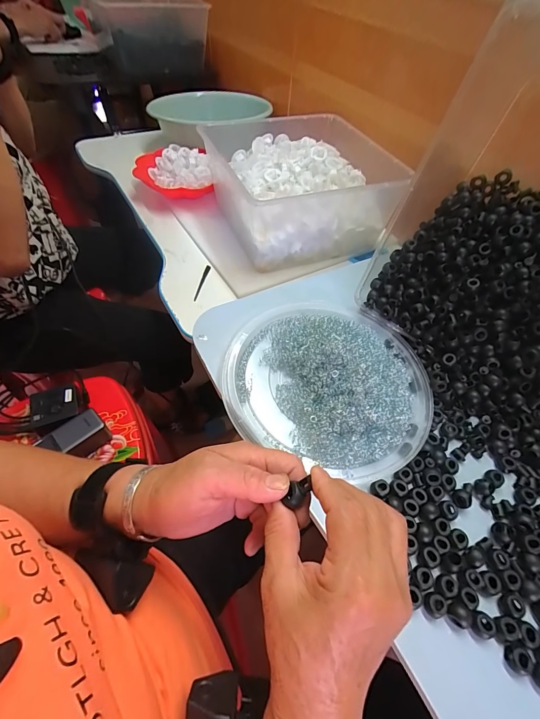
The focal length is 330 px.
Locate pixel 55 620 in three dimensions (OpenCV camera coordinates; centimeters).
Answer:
(-11.3, 13.8, 17.5)

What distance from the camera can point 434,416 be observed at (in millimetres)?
372

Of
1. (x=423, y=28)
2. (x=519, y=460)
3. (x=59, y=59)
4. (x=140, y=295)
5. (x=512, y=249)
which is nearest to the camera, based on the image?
(x=519, y=460)

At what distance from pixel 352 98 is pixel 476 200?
712 millimetres

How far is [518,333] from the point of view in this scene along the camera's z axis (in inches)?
15.01

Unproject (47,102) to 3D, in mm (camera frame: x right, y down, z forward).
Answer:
(-745, -859, 1113)

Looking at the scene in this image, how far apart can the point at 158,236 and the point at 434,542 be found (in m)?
0.681

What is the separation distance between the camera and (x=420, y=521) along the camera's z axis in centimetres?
31.0

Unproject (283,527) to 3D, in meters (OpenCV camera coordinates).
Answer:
(0.009, 0.110, 0.219)

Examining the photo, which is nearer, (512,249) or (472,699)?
(472,699)

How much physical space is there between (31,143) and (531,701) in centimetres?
118.3

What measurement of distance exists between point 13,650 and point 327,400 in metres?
0.288

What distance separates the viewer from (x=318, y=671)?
0.566ft

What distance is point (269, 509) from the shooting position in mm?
229

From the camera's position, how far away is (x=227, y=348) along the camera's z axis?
0.403 m

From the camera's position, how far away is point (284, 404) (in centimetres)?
37.1

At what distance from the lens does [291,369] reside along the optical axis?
1.294ft

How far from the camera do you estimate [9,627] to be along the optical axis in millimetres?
156

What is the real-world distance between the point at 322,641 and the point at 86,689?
0.118m

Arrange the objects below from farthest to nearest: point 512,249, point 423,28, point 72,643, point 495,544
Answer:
1. point 423,28
2. point 512,249
3. point 495,544
4. point 72,643

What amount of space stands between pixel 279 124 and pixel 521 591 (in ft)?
2.618

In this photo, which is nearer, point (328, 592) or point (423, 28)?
point (328, 592)
